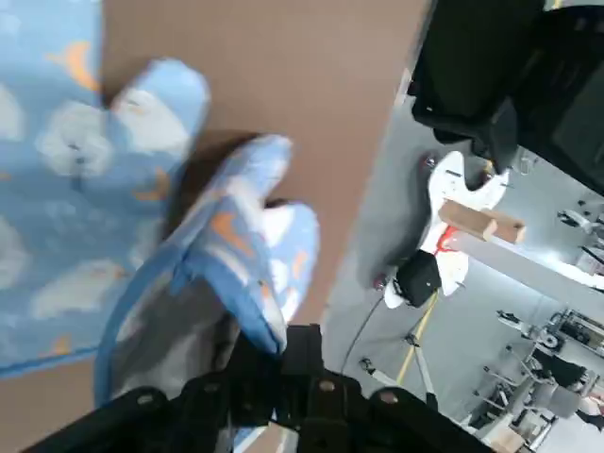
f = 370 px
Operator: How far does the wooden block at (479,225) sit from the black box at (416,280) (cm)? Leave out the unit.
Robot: 39.5
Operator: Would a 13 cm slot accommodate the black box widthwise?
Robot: No.
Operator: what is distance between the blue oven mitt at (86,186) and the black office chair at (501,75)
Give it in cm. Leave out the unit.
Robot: 118.2
